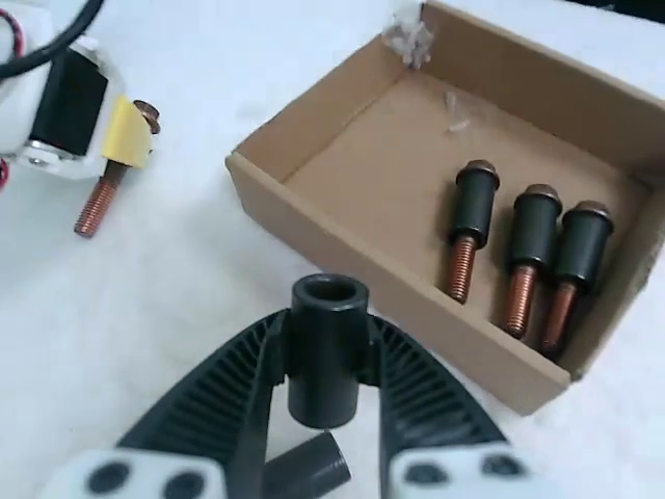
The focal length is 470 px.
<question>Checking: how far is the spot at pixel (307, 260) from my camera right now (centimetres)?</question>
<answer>about 21.8 cm</answer>
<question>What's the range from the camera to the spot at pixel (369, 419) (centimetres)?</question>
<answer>about 18.0 cm</answer>
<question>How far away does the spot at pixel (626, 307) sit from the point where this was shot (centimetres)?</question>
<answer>about 15.4 cm</answer>
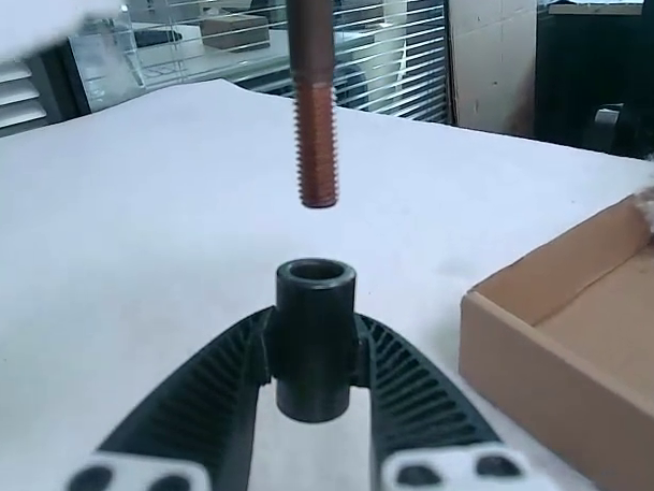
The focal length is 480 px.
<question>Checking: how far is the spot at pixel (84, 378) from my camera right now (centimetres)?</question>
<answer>about 21.0 cm</answer>
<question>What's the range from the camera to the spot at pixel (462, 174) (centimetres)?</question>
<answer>about 33.9 cm</answer>
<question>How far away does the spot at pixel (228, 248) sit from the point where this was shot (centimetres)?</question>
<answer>about 29.6 cm</answer>
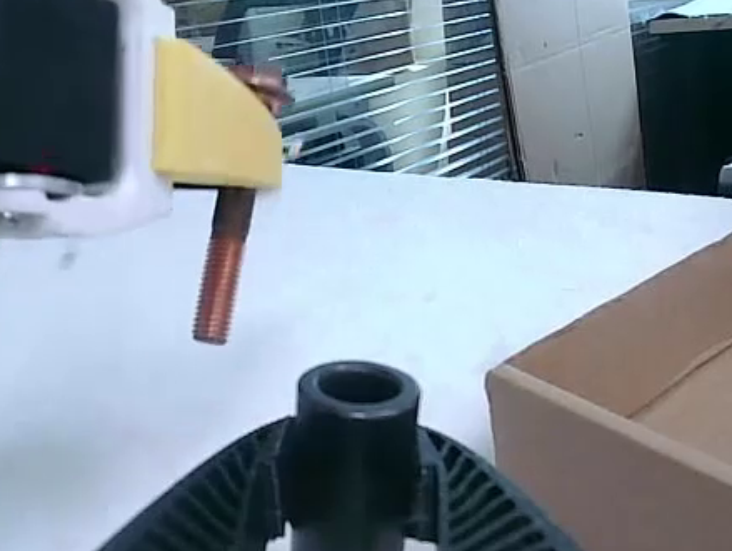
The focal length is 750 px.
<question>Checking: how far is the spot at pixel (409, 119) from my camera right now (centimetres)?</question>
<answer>about 106.4 cm</answer>
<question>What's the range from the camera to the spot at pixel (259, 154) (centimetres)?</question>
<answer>about 17.2 cm</answer>
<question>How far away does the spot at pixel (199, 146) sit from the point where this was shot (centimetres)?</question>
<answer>about 14.7 cm</answer>
